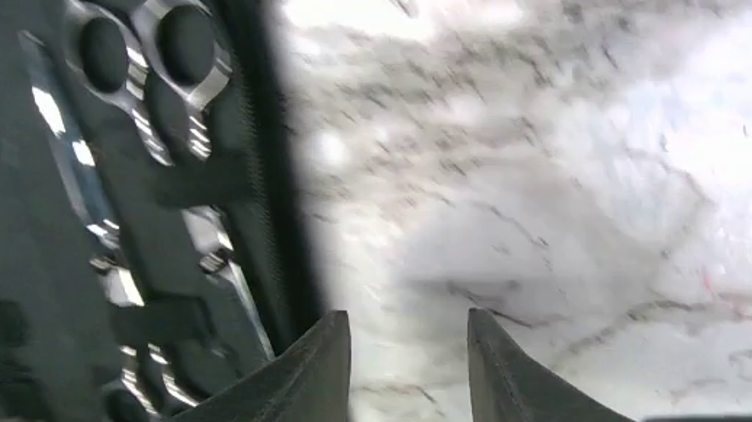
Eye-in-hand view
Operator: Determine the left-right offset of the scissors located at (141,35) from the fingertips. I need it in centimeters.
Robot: For the scissors located at (141,35): 7.4 centimeters left.
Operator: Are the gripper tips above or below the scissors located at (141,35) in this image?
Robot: In the image, the gripper tips are below the scissors located at (141,35).
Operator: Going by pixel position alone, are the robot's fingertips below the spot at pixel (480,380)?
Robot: No.
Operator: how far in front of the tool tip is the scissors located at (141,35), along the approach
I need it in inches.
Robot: Approx. 2.6 inches.
